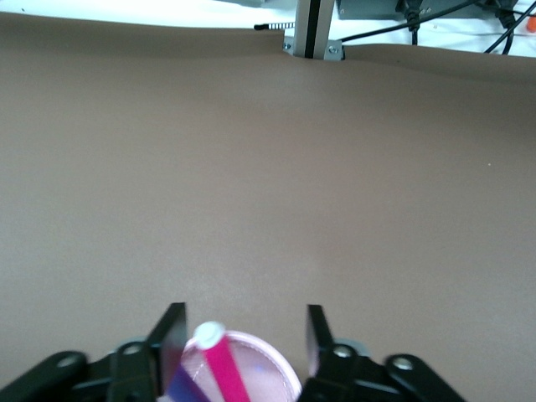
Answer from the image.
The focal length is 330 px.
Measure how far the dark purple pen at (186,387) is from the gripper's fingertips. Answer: 6.4 cm
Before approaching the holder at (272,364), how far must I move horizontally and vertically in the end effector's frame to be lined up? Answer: right: 1.2 cm; down: 3.8 cm
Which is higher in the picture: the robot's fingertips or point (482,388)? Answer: the robot's fingertips
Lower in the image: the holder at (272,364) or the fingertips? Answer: the holder at (272,364)
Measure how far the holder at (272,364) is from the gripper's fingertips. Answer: 4.6 cm
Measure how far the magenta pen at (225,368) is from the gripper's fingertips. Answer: 3.3 cm
